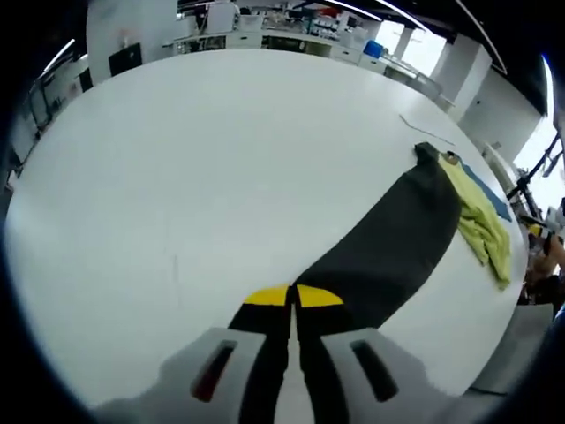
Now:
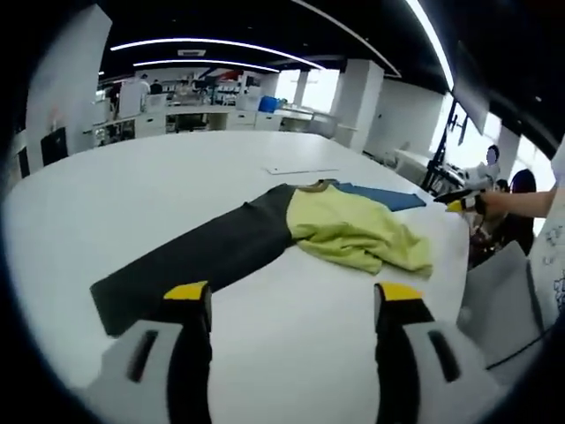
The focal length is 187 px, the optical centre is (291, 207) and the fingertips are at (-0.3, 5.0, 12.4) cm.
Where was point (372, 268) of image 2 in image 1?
[484, 259]
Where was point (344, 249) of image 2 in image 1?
[474, 231]
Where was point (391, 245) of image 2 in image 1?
[498, 247]
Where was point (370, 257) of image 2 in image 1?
[484, 248]
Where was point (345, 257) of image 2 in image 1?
[472, 238]
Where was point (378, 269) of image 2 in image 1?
[485, 262]
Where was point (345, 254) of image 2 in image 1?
[473, 236]
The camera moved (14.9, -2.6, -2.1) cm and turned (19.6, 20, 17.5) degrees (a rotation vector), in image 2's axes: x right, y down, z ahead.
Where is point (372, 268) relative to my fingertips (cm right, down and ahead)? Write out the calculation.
Same point in image 1: (484, 259)
Lens distortion: too large to triangulate
Depth by eye: about 27.7 cm
Right of the camera: about 13.6 cm
Down from the camera: about 10.1 cm
From the fingertips = (right, down, depth) - fingertips = (13.6, 10.1, 27.7) - (-0.3, 5.0, 12.4) = (13.9, 5.1, 15.3) cm
Would closing now pinch that exact spot? no
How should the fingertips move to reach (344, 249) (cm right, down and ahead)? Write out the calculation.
Same point in image 1: (474, 231)
Lens distortion: too large to triangulate
Depth by eye: about 29.0 cm
Right of the camera: about 8.7 cm
Down from the camera: about 6.9 cm
From the fingertips = (right, down, depth) - fingertips = (8.7, 6.9, 29.0) - (-0.3, 5.0, 12.4) = (9.0, 1.9, 16.6) cm
Would closing now pinch that exact spot? no
